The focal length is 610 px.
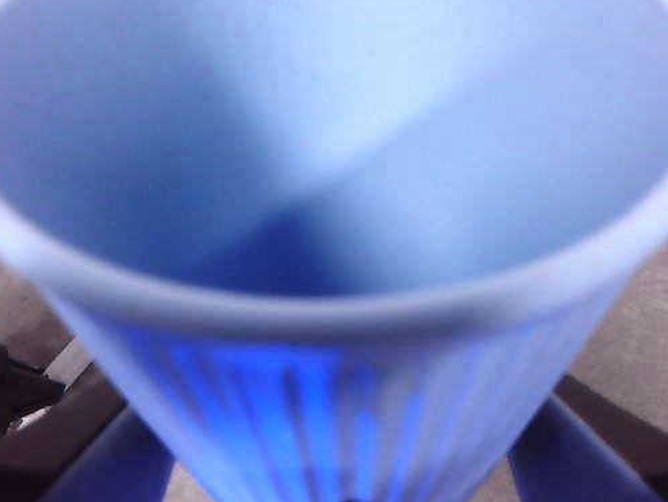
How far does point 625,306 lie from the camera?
0.439m

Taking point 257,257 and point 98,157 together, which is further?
point 257,257

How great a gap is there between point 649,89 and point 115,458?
0.285 ft

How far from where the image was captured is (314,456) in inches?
2.63

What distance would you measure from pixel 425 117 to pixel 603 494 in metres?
0.066

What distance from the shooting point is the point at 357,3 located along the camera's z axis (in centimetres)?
10.0

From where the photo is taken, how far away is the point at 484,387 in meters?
0.061

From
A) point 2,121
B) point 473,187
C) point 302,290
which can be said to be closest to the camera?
point 2,121

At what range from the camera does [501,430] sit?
0.076 m

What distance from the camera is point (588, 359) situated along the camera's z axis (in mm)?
414

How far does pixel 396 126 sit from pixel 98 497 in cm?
7.7

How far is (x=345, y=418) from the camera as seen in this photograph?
60 mm

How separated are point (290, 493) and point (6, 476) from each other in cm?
3.2

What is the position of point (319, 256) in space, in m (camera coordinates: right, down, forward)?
(-0.003, 0.001, 0.136)

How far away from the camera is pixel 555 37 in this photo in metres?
0.086

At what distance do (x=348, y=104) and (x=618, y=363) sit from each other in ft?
1.211

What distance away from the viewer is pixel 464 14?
0.095m

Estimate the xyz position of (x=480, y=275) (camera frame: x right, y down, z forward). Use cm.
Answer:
(2.7, 0.5, 11.4)

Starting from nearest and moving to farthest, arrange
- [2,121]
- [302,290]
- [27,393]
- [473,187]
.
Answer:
[2,121]
[473,187]
[302,290]
[27,393]

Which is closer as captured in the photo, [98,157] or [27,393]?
[98,157]

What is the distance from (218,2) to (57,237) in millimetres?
45

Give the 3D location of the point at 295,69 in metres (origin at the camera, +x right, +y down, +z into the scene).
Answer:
(-0.007, -0.032, 0.107)
